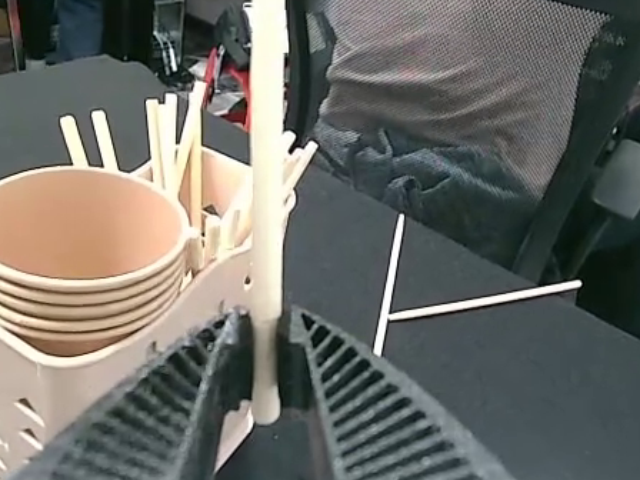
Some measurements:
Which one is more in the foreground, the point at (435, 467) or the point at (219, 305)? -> point at (435, 467)
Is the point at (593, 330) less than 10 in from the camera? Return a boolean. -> false
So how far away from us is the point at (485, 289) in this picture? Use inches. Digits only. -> 21.2
